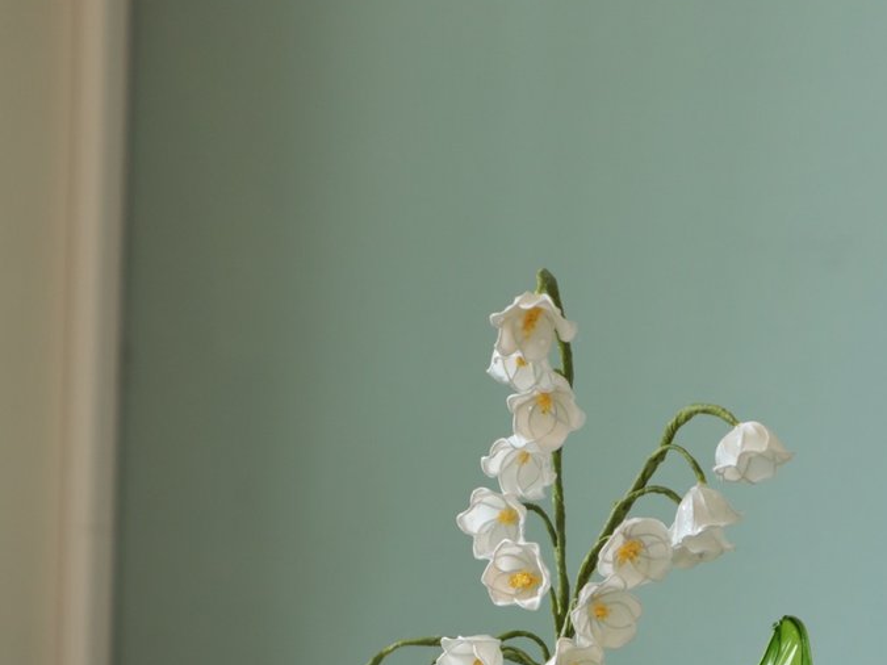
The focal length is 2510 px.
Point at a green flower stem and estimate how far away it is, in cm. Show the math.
Location: (559, 489)
Edge pixels: (545, 268), (561, 631)
Apparent span = sqrt((561 - 545)**2 + (631 - 268)**2) = 363 px
Physical span ~ 9.3 cm
Depth = focal length * physical span / apparent span = 2510 * 9.3 / 363 = 64.3 cm
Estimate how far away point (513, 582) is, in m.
0.619
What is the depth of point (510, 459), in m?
0.622
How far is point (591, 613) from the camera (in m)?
0.620
